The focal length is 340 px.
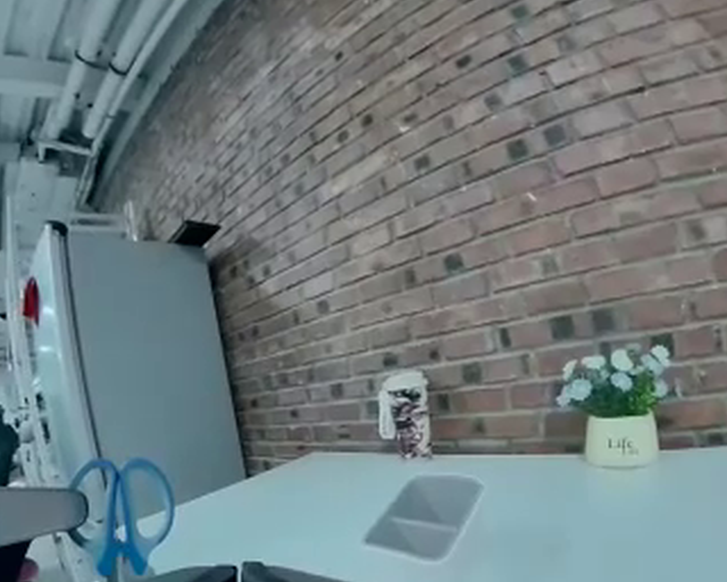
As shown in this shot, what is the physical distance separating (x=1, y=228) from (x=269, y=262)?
2.528 m

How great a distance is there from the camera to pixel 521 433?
0.668 m

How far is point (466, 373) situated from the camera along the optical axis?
74.1 cm

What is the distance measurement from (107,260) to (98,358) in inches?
11.72

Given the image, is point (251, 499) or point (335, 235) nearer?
point (251, 499)

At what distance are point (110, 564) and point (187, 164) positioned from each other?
152.3 centimetres

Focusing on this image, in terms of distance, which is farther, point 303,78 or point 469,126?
point 303,78

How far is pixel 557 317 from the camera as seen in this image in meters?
0.664

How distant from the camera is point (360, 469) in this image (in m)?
0.691

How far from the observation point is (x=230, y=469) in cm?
94.4

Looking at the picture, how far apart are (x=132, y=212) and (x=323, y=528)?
5.424 feet

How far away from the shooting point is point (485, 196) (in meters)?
0.750

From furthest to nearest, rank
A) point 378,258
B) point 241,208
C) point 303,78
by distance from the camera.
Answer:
point 241,208
point 303,78
point 378,258

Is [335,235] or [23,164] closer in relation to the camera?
[335,235]

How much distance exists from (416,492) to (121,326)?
0.862 meters

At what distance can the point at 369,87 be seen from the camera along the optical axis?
0.899 meters

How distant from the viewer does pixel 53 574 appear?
0.944m

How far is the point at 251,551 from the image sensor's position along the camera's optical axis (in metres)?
0.350

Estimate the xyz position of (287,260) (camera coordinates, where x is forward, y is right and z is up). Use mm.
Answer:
(1023, -217, 95)

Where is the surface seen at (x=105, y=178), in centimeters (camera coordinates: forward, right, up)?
(190.1, -159.9, 86.4)

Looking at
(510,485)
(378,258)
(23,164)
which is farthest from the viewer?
(23,164)

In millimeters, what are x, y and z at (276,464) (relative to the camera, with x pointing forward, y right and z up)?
(1004, -264, -564)

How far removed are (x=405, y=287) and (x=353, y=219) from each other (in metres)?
0.224
